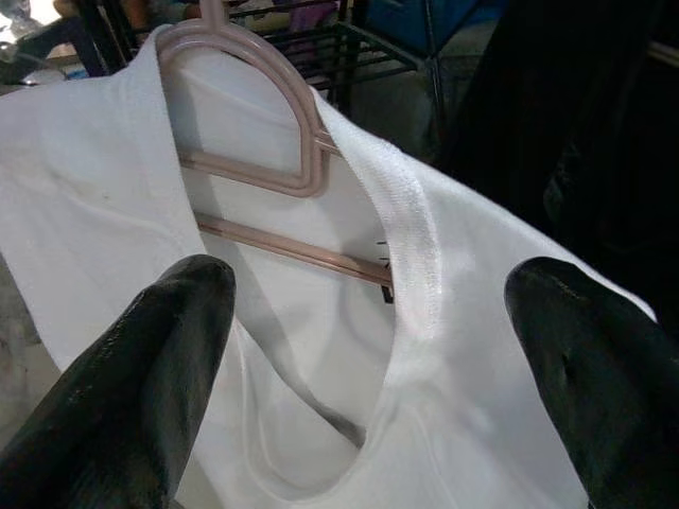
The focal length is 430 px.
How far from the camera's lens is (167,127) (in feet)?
0.67

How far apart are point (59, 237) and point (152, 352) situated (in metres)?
0.26

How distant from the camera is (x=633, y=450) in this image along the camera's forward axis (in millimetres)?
63

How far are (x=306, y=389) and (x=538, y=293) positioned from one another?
0.749ft

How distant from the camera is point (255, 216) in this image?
243 millimetres

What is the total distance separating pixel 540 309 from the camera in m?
0.09

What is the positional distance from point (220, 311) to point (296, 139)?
13.5 cm

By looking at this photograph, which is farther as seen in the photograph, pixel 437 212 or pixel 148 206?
pixel 148 206

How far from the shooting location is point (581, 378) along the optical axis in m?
0.07

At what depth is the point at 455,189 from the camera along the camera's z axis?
0.15m

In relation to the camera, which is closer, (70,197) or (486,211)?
(486,211)

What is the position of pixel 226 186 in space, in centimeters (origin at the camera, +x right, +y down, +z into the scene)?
(-6.4, -3.8, 23.8)

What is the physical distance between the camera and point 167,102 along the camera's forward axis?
20.9 centimetres

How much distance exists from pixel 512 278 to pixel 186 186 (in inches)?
7.93

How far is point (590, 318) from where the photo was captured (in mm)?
73

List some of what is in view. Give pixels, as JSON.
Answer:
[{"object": "pink hanger", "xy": [312, 161]}]

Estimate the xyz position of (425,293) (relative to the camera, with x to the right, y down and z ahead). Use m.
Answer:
(0.034, 0.016, 0.179)

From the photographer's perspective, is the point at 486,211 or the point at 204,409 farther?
the point at 486,211
